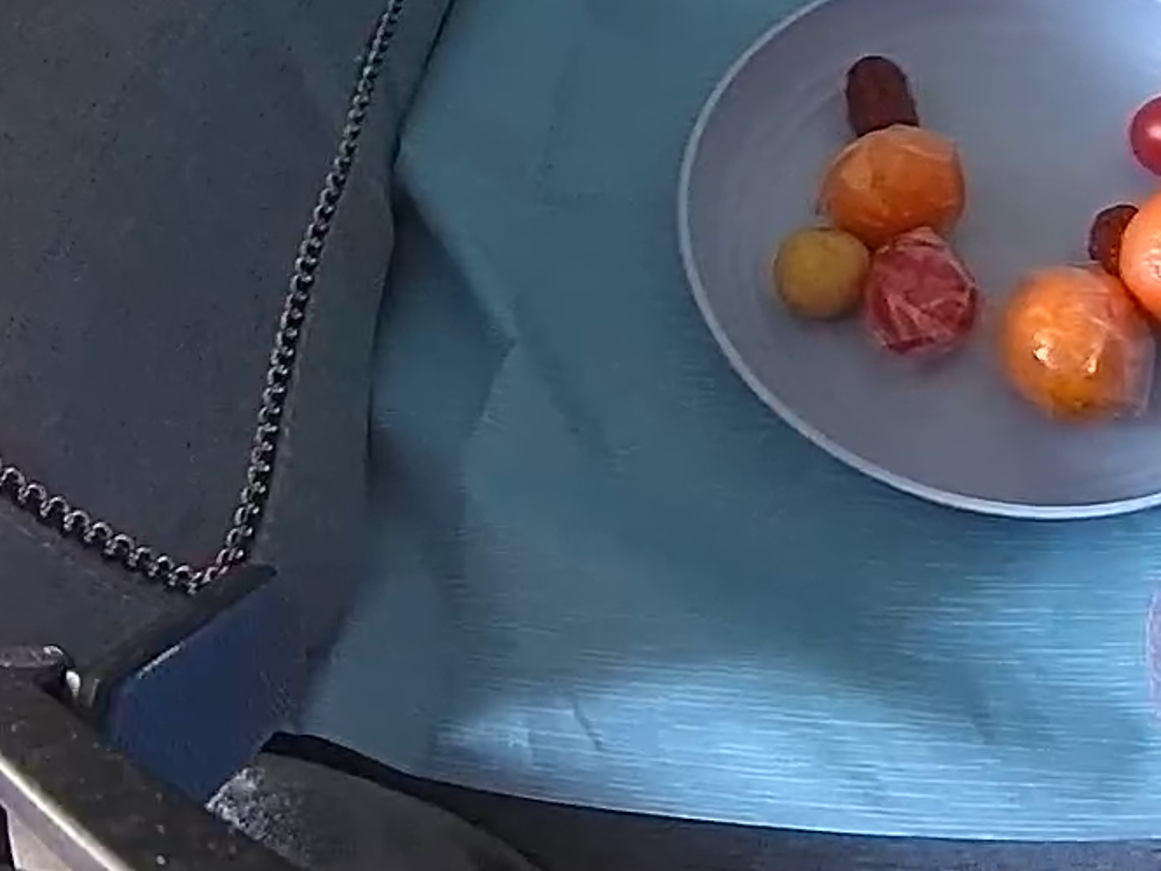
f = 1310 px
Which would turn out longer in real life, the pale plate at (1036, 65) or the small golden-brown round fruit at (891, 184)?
pale plate
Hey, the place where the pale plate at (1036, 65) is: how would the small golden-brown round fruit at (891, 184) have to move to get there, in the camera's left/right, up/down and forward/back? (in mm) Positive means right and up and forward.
[53, 42, 48]
